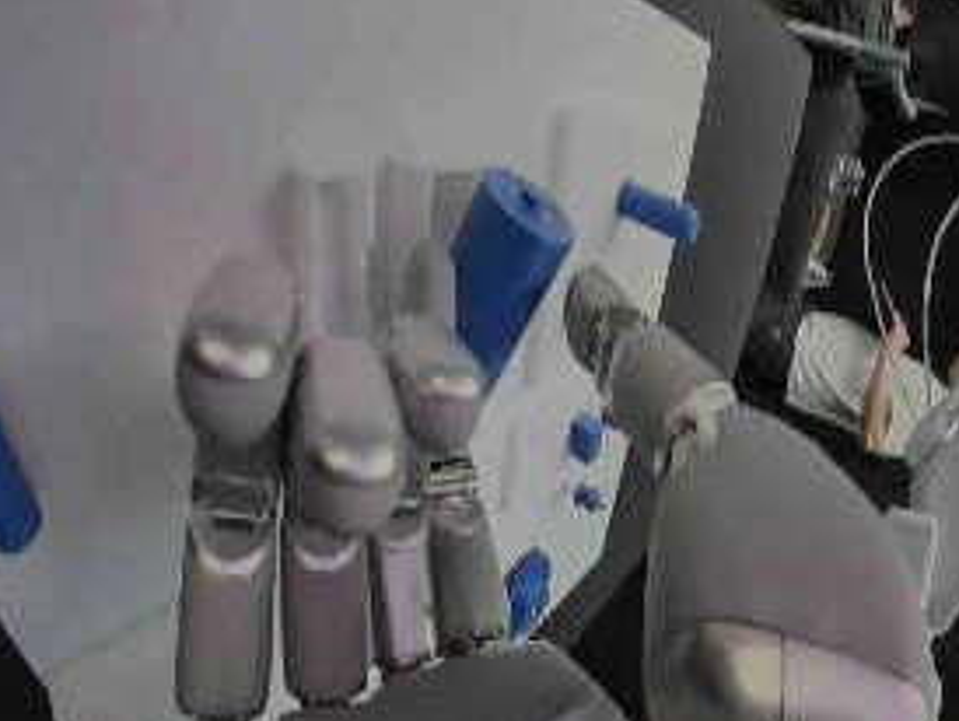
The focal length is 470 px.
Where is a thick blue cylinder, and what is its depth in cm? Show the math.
Pixel: (512, 257)
Opposite edges: (449, 249), (542, 295)
Size in pixels = √((542 - 449)² + (295 - 249)²) = 104 px
Physical size ≈ 3.2 cm
Distance from the camera = focal length · physical size / size in pixels = 470 · 3.2 / 104 = 14.5 cm
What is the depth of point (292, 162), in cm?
11.0
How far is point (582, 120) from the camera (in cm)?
19.1
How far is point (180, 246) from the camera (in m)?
0.095
